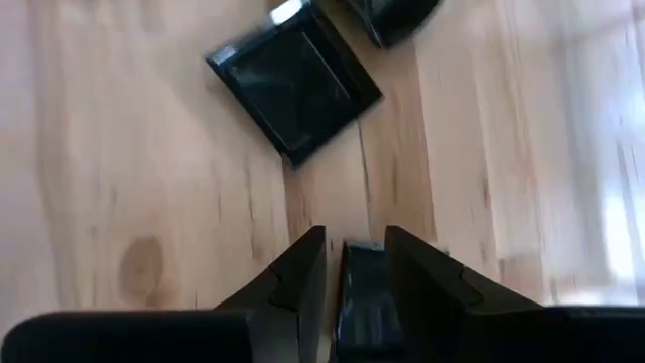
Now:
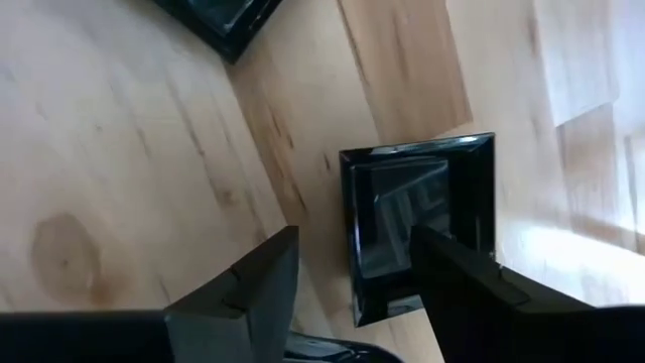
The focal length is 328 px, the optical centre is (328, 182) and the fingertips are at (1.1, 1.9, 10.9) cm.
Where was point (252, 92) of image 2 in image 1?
[296, 188]
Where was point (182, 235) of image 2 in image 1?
[221, 272]
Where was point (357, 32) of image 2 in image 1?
[369, 165]
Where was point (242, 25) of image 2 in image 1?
[303, 150]
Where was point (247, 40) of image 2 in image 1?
[303, 158]
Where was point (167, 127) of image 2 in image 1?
[236, 197]
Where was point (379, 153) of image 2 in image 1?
[367, 247]
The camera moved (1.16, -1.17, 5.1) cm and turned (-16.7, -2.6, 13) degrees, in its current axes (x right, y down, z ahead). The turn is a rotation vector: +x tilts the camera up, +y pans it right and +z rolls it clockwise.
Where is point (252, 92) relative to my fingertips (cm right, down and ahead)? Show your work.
Same point in image 1: (296, 188)
Lens distortion: small
With the camera's turn undone = (296, 188) rotated by (16.7, 2.6, -13) degrees = (301, 97)
Disparity in x = 301 - 252 = 49 px
Pixels from centre = 301 - 328 = -27 px
Depth = (focal length × move right - pixels from centre × move ahead) / disparity = (328 × 1.16 - (-27) × 5.1) / 49 = (380.48 - (-137.7)) / 49 = 518.18 / 49 = 10.6 cm
Right of the camera = (x - centre x) × depth / focal length = (252 - 328) × 10.6 / 328 = -2.5 cm
Down from the camera = (y - centre y) × depth / focal length = (92 - 182) × 10.6 / 328 = -2.9 cm
Offset = (right, down, depth) - fingertips = (-2.5, -2.9, 10.6) - (1.1, 1.9, 10.9) = (-3.6, -4.8, -0.3) cm
Between the fingers? no
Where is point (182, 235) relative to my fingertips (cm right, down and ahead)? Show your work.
Same point in image 1: (221, 272)
Lens distortion: small
With the camera's turn undone = (221, 272) rotated by (16.7, 2.6, -13) degrees = (253, 193)
Disparity in x = 253 - 182 = 71 px
Pixels from centre = 253 - 328 = -75 px
Depth = (focal length × move right - pixels from centre × move ahead) / disparity = (328 × 1.16 - (-75) × 5.1) / 71 = (380.48 - (-382.5)) / 71 = 762.98 / 71 = 10.7 cm
Right of the camera = (x - centre x) × depth / focal length = (182 - 328) × 10.7 / 328 = -4.8 cm
Down from the camera = (y - centre y) × depth / focal length = (235 - 182) × 10.7 / 328 = 1.7 cm
Offset = (right, down, depth) - fingertips = (-4.8, 1.7, 10.7) - (1.1, 1.9, 10.9) = (-5.9, -0.2, -0.2) cm
Between the fingers? no
